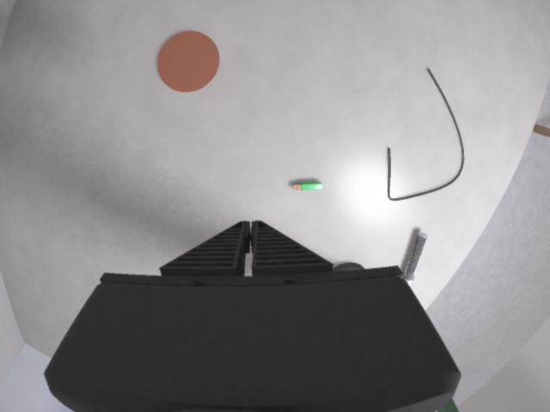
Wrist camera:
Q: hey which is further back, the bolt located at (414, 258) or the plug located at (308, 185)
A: the bolt
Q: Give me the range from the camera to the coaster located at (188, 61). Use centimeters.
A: about 31.6 cm
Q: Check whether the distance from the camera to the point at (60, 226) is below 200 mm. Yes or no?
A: no
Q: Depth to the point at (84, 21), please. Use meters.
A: about 0.268 m
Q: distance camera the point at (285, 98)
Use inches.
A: about 13.9 in
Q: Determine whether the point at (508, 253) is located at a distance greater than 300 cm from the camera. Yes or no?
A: no
